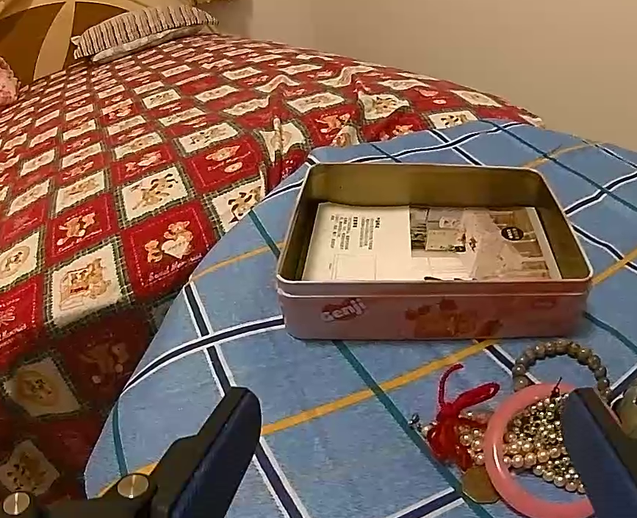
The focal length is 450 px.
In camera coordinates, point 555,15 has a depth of 117.3 cm.
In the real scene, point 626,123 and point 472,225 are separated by 119.3 cm, point to point.
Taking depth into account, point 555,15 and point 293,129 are 117.8 cm apart.
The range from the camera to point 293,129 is 55.9 cm.
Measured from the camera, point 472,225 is 36.2 cm away.
